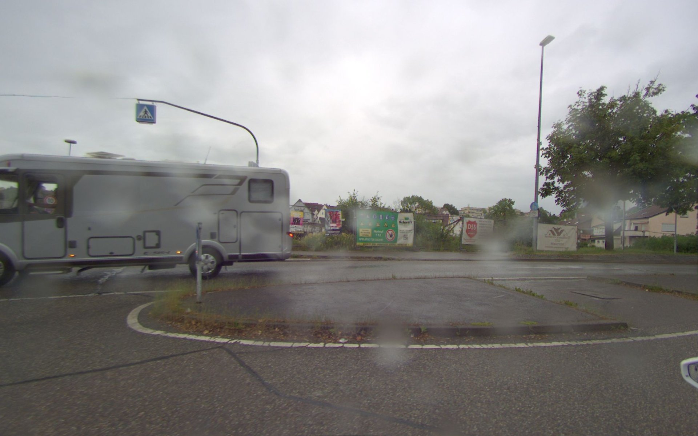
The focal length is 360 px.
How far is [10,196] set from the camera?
696 cm

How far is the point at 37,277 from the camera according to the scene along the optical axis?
23.6 feet

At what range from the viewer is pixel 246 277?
27.7ft

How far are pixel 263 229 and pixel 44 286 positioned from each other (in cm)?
441

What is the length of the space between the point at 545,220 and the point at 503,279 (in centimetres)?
1940

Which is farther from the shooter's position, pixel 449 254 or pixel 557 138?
pixel 557 138

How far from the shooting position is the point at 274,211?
8973 mm

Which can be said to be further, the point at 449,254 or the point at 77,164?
the point at 449,254

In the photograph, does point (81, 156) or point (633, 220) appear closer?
point (81, 156)

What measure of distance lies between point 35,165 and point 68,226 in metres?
1.28

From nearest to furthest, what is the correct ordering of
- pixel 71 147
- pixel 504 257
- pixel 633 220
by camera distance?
pixel 71 147, pixel 504 257, pixel 633 220

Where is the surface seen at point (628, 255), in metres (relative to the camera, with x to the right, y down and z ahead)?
(13.02, 1.61, 16.86)

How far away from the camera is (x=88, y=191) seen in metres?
7.68

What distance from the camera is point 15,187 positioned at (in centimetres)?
697

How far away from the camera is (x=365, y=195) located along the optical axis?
19733mm

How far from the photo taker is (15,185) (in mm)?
7013

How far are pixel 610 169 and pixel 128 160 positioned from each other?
1877 centimetres

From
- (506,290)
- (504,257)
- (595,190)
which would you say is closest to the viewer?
(506,290)

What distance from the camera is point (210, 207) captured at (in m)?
8.37

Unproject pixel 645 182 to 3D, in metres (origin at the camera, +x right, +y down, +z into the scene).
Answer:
(13.69, -1.72, 16.69)

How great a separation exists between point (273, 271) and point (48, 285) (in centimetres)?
443

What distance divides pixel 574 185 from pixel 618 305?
13239 millimetres

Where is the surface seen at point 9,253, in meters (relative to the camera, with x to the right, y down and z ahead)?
(-6.67, 0.62, 6.98)
